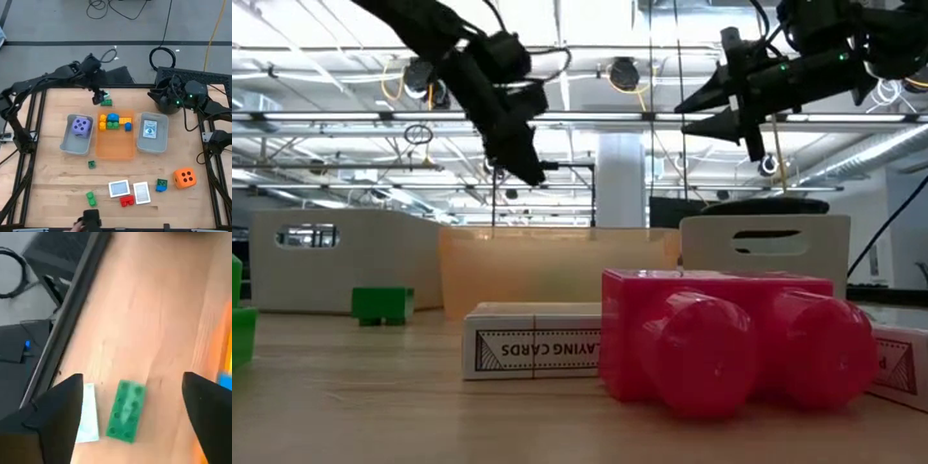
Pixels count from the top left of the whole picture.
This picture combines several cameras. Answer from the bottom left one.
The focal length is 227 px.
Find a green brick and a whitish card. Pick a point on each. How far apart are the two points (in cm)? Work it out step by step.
Green brick: pixel (126, 411), depth ≈ 24.5 cm
Whitish card: pixel (88, 415), depth ≈ 25.8 cm
Gap across the image ≈ 4.3 cm
Depth gap = 25.8 - 24.5 = 1.3 cm
Total distance = √(gap across the image² + depth gap²) = √(4.3² + 1.3²) = 4.5 cm
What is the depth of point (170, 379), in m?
0.273
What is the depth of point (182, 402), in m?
0.263
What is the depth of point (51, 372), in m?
0.278
